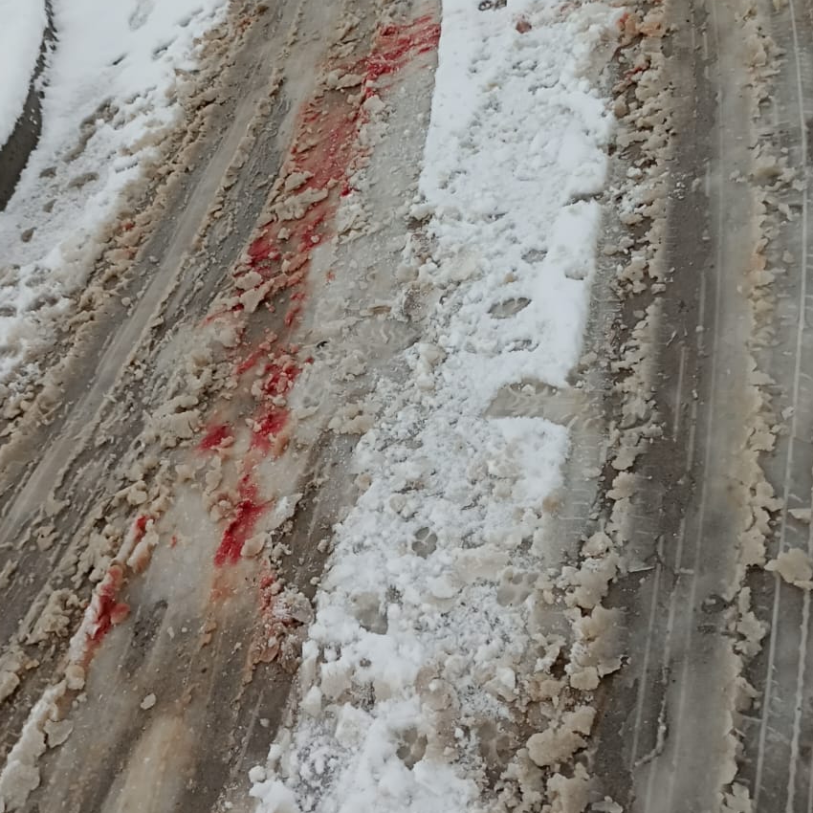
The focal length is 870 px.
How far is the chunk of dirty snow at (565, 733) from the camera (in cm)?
221.1
